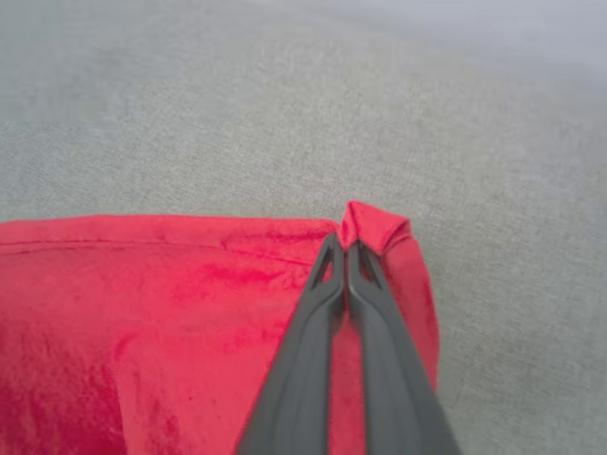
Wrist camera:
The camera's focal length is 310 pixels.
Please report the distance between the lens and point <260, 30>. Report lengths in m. About 0.301 meters
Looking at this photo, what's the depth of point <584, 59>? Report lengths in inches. About 13.0 inches
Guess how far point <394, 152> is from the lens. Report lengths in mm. About 231 millimeters
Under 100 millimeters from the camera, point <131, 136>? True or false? False
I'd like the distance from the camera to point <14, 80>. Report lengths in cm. About 32.4 centimeters
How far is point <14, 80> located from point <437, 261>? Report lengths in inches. About 17.0 inches
